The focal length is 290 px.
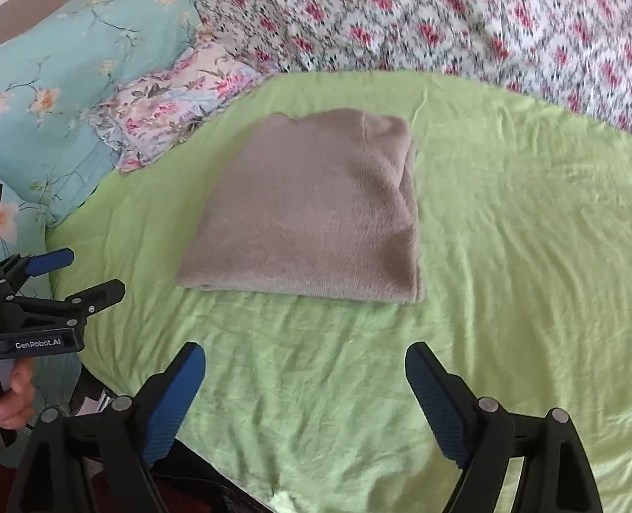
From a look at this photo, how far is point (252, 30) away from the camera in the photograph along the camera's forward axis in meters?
0.545

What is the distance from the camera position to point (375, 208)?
24.5cm

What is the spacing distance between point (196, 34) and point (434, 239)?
2.591 feet

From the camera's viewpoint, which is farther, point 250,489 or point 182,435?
point 182,435

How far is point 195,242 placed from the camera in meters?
0.282

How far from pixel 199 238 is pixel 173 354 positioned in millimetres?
123

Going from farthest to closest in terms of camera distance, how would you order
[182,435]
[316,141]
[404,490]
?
[316,141] > [182,435] > [404,490]

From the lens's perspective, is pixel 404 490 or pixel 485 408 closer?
pixel 485 408

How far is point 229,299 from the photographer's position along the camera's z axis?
275mm

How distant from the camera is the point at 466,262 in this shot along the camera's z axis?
0.823ft

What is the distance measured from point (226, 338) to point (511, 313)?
0.852ft

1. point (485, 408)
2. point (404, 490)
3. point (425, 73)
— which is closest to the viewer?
point (485, 408)

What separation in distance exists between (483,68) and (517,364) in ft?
1.809

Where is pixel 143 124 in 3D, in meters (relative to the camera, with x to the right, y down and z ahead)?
(-0.389, -0.308, 0.511)

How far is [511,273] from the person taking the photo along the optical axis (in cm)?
22.8

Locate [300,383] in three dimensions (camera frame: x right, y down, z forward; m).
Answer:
(-0.012, 0.101, 0.210)

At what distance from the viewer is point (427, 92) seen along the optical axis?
0.432m

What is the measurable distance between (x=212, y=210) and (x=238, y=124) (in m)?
0.326

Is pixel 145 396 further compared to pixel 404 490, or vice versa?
pixel 404 490

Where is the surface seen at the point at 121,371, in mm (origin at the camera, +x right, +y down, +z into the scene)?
(-221, 130, 249)

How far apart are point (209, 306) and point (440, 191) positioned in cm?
29.3

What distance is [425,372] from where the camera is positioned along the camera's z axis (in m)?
0.091

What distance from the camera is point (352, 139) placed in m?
0.325
